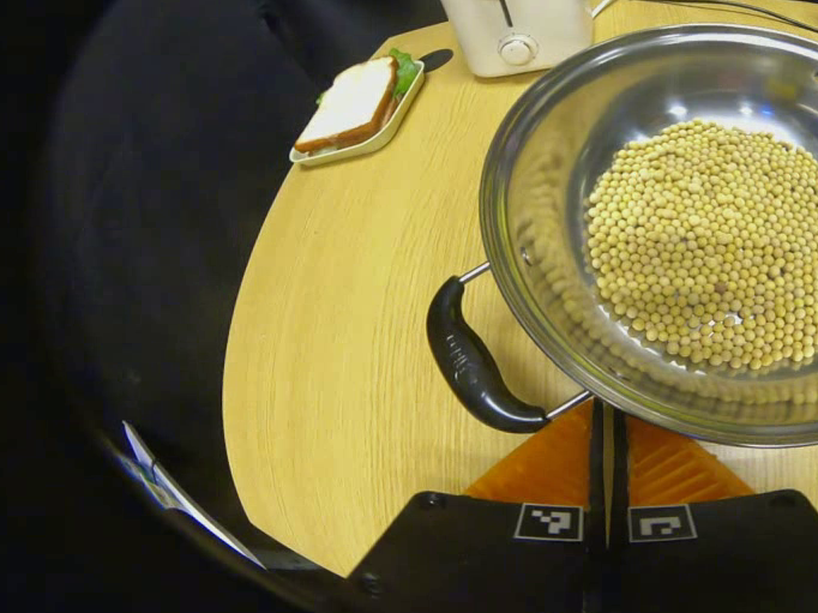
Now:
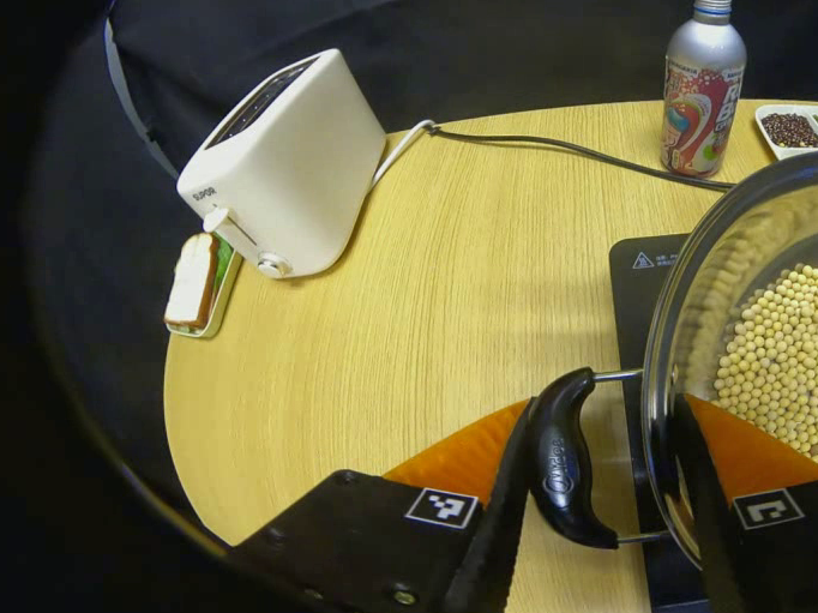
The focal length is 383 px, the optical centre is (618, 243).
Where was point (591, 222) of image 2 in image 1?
hidden
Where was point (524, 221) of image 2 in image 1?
hidden
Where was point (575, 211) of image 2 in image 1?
hidden
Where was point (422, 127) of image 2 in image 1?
out of view
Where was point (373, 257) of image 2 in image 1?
hidden
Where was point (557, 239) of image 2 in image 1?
hidden
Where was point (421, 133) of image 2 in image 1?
out of view
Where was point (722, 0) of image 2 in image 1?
out of view
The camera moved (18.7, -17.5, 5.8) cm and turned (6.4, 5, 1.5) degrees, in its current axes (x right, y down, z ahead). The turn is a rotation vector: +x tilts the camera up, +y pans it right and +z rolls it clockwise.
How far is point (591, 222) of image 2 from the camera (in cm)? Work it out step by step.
In image 1: hidden, so can't triangulate
Depth by eye ≈ 31.2 cm
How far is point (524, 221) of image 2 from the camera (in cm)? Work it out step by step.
In image 1: hidden, so can't triangulate
Depth by eye ≈ 31.4 cm
